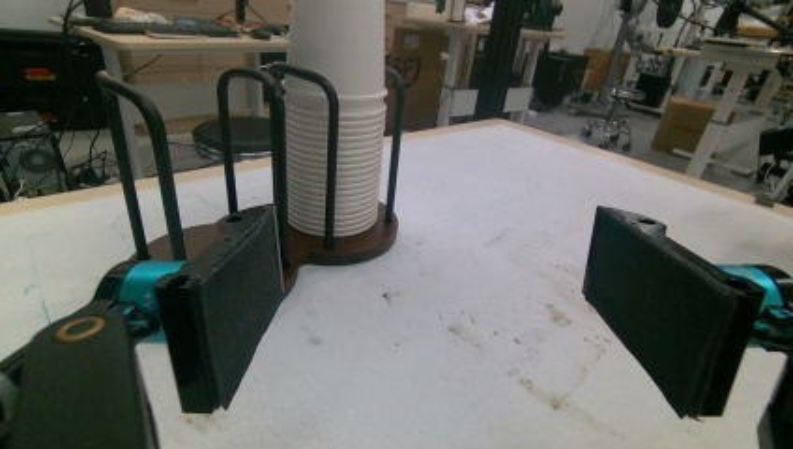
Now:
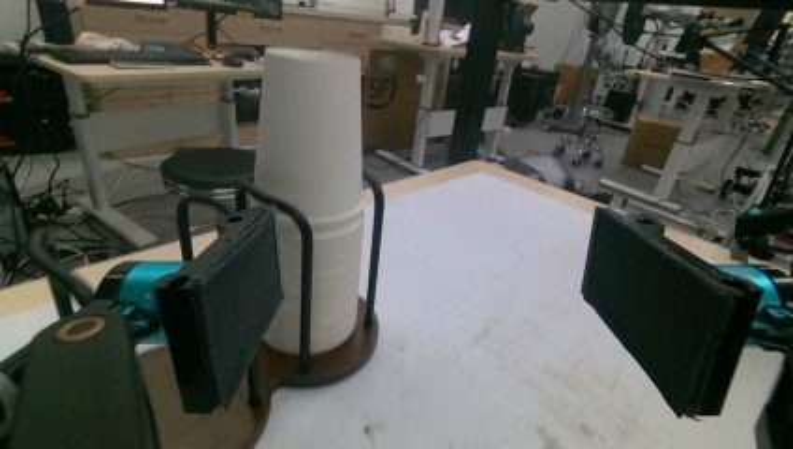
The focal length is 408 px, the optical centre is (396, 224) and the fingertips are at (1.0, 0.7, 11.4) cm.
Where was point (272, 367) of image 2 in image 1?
[299, 244]
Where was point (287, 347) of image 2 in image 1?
[313, 228]
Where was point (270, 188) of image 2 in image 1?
[300, 61]
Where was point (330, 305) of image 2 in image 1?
[352, 189]
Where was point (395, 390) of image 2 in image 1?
[413, 271]
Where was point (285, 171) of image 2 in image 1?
[315, 47]
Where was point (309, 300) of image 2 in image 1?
[334, 181]
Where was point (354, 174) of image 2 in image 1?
[377, 58]
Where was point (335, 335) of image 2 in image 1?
[357, 223]
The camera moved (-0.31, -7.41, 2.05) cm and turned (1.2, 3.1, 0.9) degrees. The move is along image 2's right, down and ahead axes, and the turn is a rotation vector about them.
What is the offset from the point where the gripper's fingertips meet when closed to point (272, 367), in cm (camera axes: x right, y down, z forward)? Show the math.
Same point in image 1: (299, 244)
Lens distortion: small
Without the rotation = (299, 244) rotated by (-1.2, -3.1, -0.9) degrees = (276, 255)
Shift in y = 255 − 367 = -112 px
Pixels from centre = 255 − 224 = 31 px
Depth = (focal length × move down − pixels from centre × move ahead) ÷ shift = (408 × (-7.41) − 31 × 2.05) ÷ (-112) = (-3023.28 − 63.55) ÷ (-112) = -3086.83 ÷ (-112) = 27.6 cm
Right of the camera ≈ -8.5 cm
Down from the camera ≈ 9.7 cm
Offset = (right, down, depth) − fingertips = (-8.5, 9.7, 27.6) − (1.0, 0.7, 11.4) = (-9.5, 9.0, 16.2) cm
Would closing now pinch that exact spot? no
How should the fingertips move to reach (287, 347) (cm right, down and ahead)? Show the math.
Same point in image 1: (313, 228)
Lens distortion: small
Without the rotation = (313, 228) rotated by (-1.2, -3.1, -0.9) degrees = (290, 238)
Shift in y = 238 − 347 = -109 px
Pixels from centre = 238 − 224 = 14 px
Depth = (focal length × move down − pixels from centre × move ahead) ÷ shift = (408 × (-7.41) − 14 × 2.05) ÷ (-109) = (-3023.28 − 28.7) ÷ (-109) = -3051.98 ÷ (-109) = 28.0 cm
Right of the camera = (x − centre x) × depth ÷ focal length = (287 − 396) × 28.0 ÷ 408 = -7.5 cm
Down from the camera = (y − centre y) × depth ÷ focal length = (347 − 224) × 28.0 ÷ 408 = 8.4 cm
Offset = (right, down, depth) − fingertips = (-7.5, 8.4, 28.0) − (1.0, 0.7, 11.4) = (-8.5, 7.7, 16.6) cm
Would closing now pinch that exact spot? no
